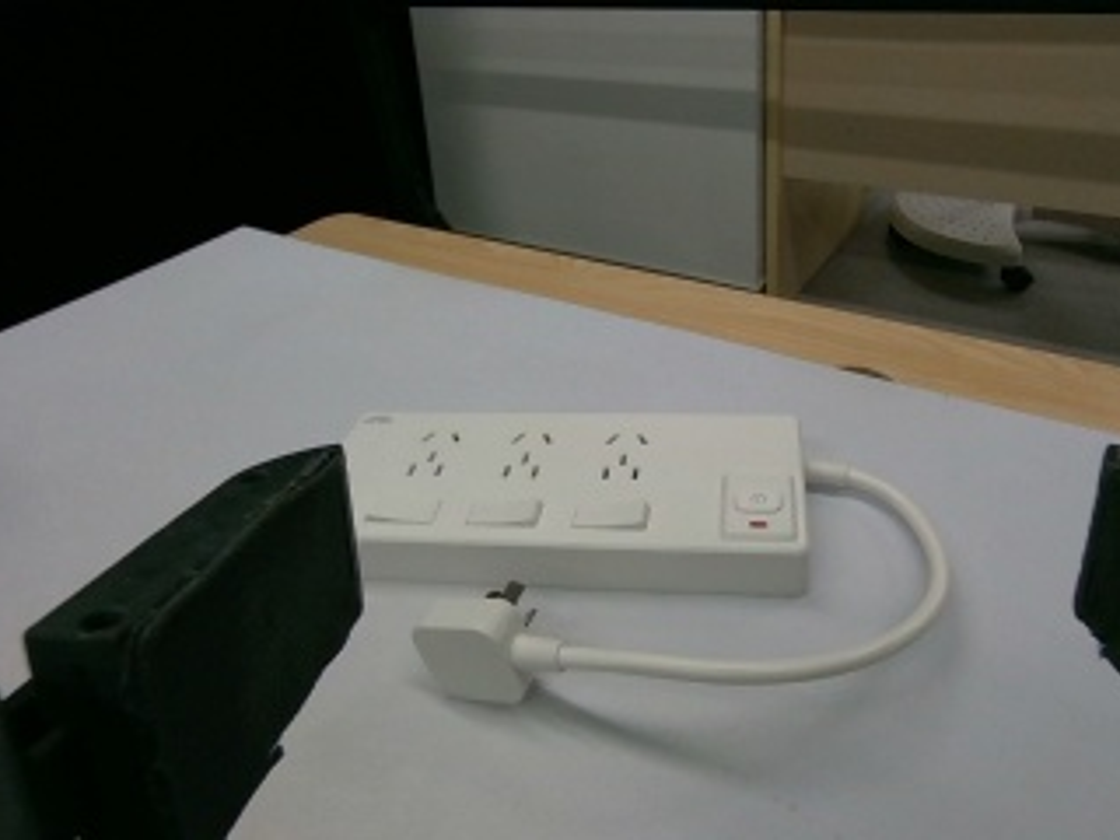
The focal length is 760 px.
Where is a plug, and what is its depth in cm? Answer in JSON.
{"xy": [470, 631], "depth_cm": 24.6}
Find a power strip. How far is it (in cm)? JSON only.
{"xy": [649, 502], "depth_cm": 30.8}
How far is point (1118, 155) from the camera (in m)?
1.220
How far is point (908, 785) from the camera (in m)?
0.232
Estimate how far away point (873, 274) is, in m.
1.859
